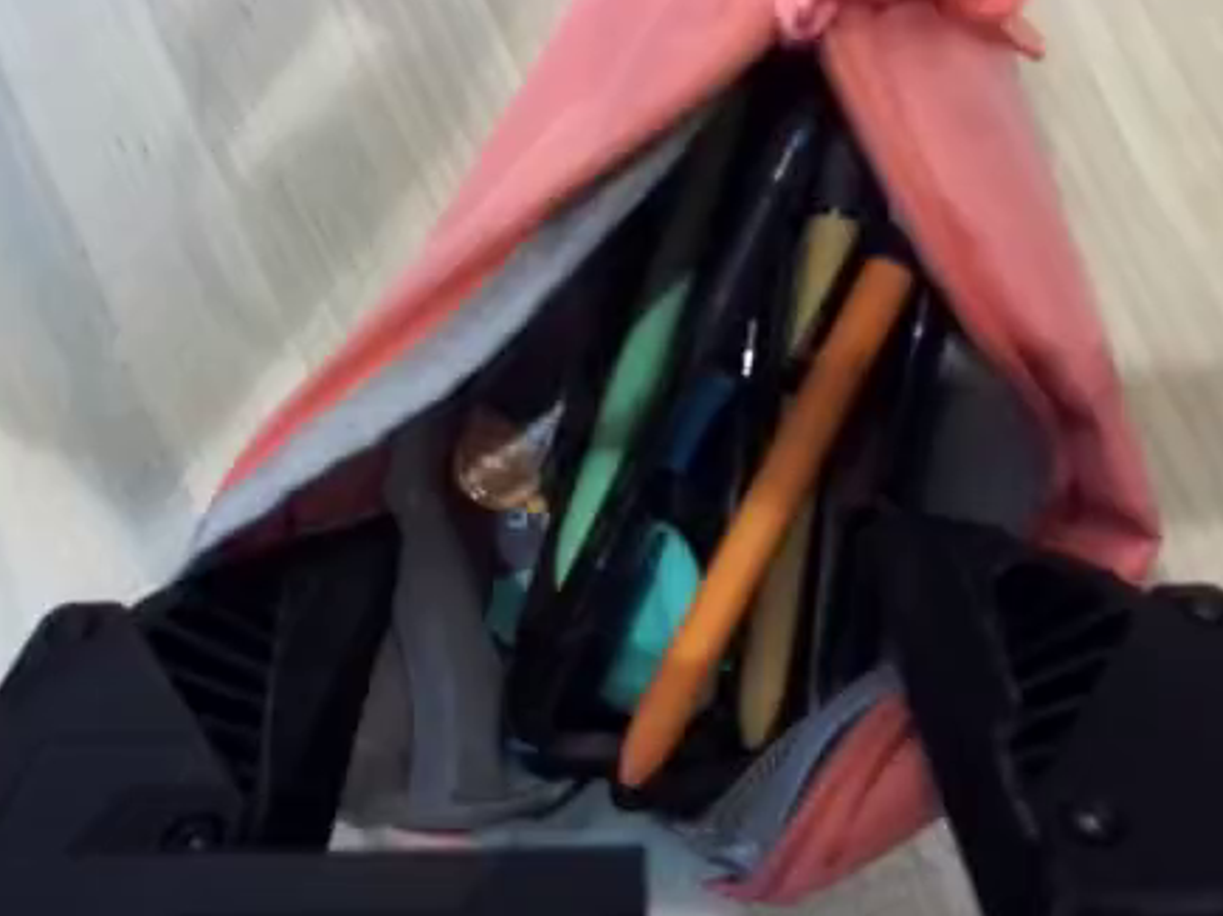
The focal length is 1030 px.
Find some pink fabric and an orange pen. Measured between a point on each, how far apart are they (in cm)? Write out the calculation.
Pink fabric: at (663, 32), depth ~ 16.0 cm
Orange pen: at (883, 286), depth ~ 19.9 cm
Offset across the image ~ 5.4 cm
Depth offset = 19.9 - 16.0 = 3.9 cm
Total distance = sqrt(offset across the image**2 + depth offset**2) = sqrt(5.4**2 + 3.9**2) = 6.7 cm
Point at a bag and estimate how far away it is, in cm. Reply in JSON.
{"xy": [832, 779], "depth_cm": 16.7}
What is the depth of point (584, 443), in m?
0.21
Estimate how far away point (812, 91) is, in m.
0.19
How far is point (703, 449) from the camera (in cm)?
20.8
